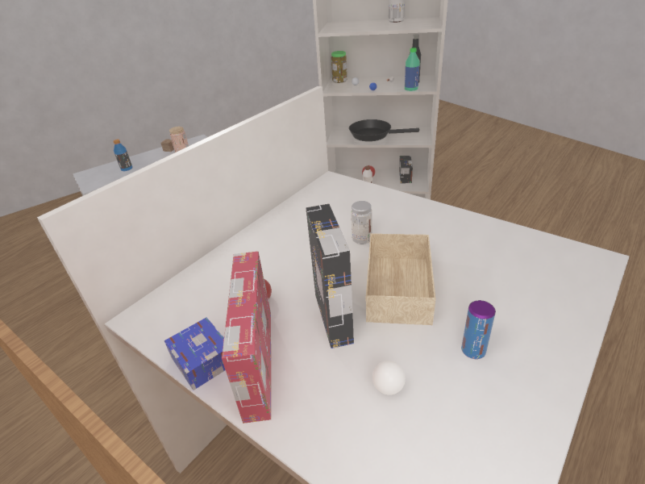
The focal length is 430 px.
Please identify which of the box at (331, 274) and the jar at (361, 222) is nearest the camera.
the box
Depth of the surface at (511, 304) from the viewer?
It's roughly 1.069m from the lens.
Compute the norm of the vector from the bin at (401, 277) to the can at (477, 329).
About 0.313m, straight-line.
Given the bin at (401, 277) and the can at (477, 329), return the one farther from the camera.
That would be the bin.
Please estimate how far the box at (331, 274) lies from the jar at (361, 222).
Approximately 0.417m.
does the surface at (285, 293) sit further than 3m away from the lens
Reply YES or NO.
NO
